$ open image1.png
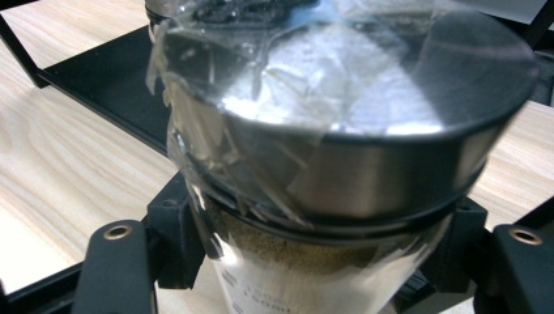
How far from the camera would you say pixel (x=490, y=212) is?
Approximately 23.9 centimetres.
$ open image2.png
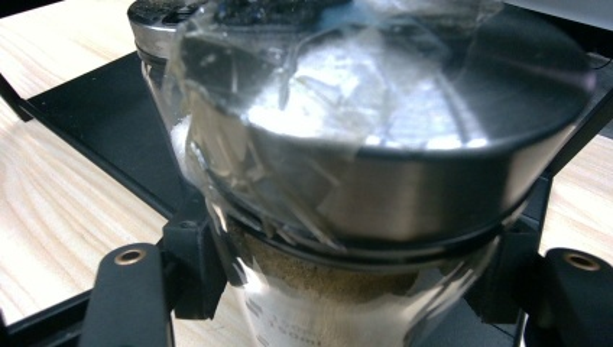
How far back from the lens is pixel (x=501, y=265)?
Approximately 7.3 centimetres.
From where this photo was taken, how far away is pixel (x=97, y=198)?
Approximately 24.4 centimetres.
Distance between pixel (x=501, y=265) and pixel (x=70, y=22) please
Approximately 57.7 centimetres.
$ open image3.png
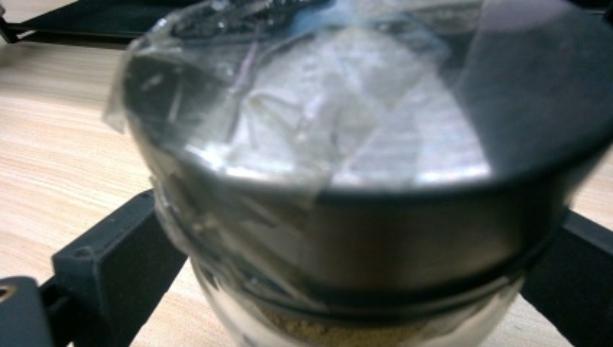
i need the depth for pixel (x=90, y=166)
Approximately 20.4 centimetres.
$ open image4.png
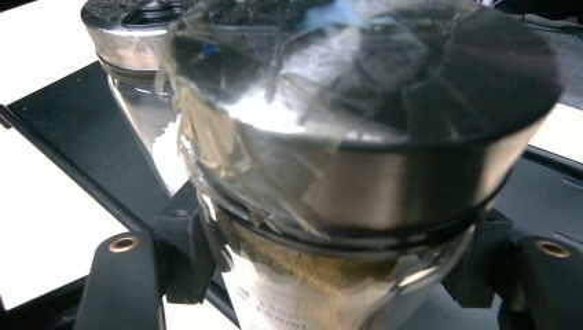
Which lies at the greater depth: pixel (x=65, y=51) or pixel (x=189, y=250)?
Pixel (x=65, y=51).
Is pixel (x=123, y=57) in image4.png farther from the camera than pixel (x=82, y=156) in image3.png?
No.
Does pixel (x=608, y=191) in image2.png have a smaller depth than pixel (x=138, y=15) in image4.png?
No.
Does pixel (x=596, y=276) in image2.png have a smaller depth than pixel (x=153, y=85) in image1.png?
Yes.
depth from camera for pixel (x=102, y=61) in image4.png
Approximately 14.9 centimetres.
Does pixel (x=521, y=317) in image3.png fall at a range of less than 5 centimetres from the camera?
No.
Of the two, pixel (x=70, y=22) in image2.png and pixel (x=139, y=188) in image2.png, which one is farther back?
Pixel (x=70, y=22) in image2.png.
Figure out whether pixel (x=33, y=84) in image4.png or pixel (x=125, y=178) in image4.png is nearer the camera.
Pixel (x=125, y=178) in image4.png.
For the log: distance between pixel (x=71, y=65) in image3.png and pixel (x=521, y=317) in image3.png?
Approximately 41.8 centimetres.
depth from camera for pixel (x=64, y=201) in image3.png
Approximately 18.3 centimetres.
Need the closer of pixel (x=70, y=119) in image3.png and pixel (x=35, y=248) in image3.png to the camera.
Pixel (x=35, y=248) in image3.png.
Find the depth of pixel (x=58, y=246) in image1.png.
Approximately 20.1 centimetres.
